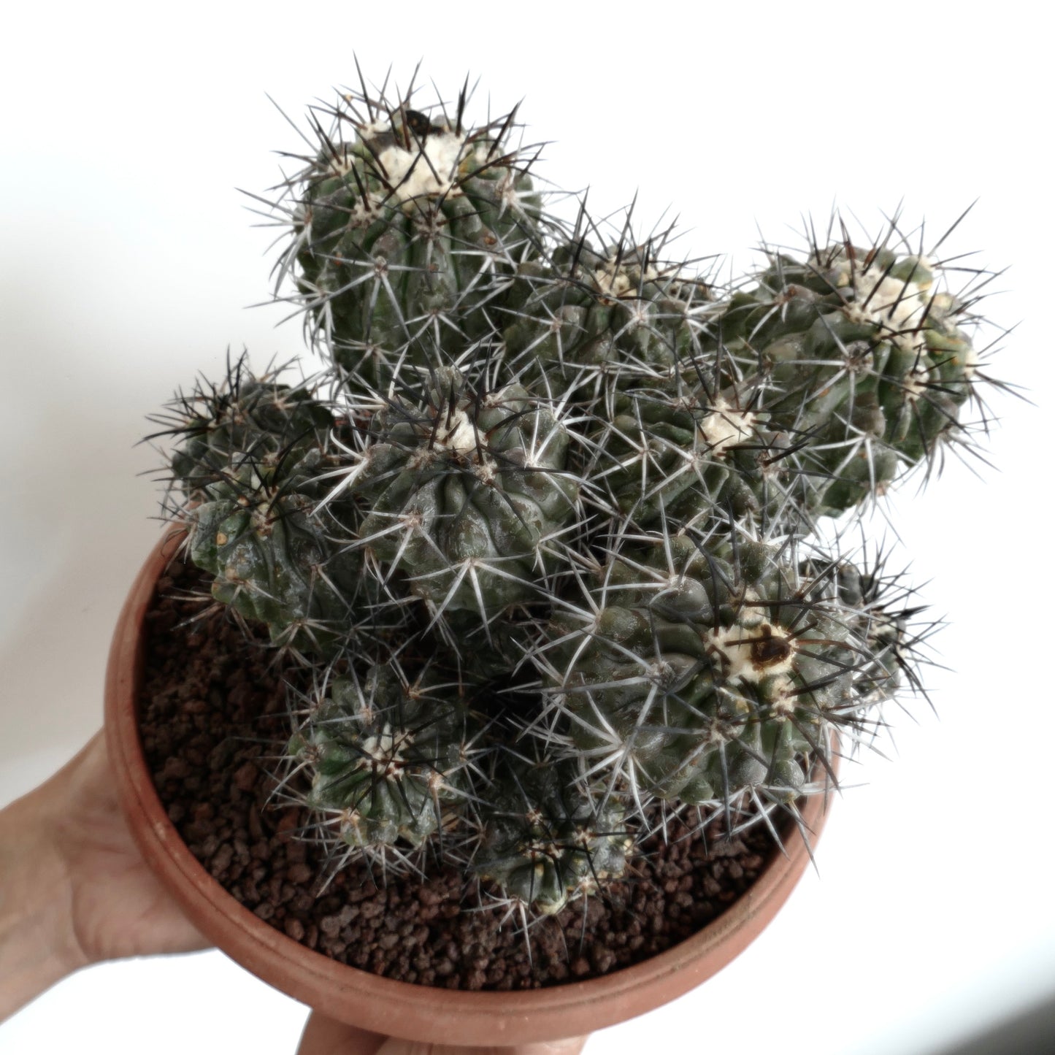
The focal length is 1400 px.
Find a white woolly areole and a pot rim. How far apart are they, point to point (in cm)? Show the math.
White woolly areole: pixel (889, 300), depth ≈ 38.7 cm
Pot rim: pixel (385, 992), depth ≈ 39.2 cm
Difference in the image plane ≈ 23.8 cm
Depth difference = 39.2 - 38.7 = 0.5 cm
Total distance = sqrt(difference in the image plane^2 + depth difference^2) = sqrt(23.8^2 + 0.5^2) = 23.8 cm
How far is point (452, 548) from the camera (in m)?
0.332
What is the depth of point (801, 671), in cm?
31.8
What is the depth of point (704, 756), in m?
0.320
